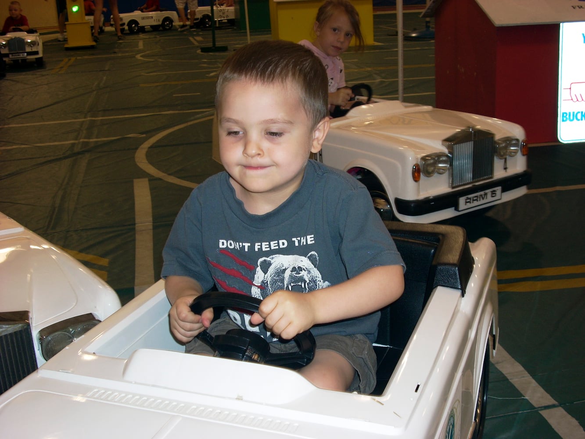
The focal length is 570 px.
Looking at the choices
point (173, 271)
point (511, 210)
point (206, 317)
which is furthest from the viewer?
point (511, 210)

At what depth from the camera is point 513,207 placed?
3.74 m

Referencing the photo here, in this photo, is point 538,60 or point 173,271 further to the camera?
point 538,60

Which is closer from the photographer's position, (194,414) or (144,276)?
(194,414)

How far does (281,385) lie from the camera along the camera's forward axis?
3.35 feet

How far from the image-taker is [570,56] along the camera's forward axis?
4645mm

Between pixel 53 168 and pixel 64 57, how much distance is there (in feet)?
28.1

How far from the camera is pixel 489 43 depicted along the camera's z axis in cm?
482

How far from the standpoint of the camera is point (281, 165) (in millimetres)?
1326

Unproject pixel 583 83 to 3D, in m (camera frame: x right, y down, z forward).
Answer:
(2.34, -1.09, 4.62)

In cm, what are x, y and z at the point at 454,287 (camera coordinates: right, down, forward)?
(40, 17, 141)

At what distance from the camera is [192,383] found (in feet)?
3.49

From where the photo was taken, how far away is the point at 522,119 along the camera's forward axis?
5023 mm

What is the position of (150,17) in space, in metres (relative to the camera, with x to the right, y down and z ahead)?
(-4.29, -6.09, 17.33)

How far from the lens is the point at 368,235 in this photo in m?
1.36

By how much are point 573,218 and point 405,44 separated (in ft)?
30.2

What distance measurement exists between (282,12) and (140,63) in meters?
2.92

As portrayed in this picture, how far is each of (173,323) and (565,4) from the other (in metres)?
4.77

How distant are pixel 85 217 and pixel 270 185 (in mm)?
2991

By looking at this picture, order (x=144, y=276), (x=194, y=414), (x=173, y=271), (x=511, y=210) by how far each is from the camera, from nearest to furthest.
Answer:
(x=194, y=414) < (x=173, y=271) < (x=144, y=276) < (x=511, y=210)

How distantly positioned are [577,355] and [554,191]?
199cm

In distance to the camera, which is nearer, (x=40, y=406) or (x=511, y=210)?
(x=40, y=406)

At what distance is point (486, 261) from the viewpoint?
5.56 feet
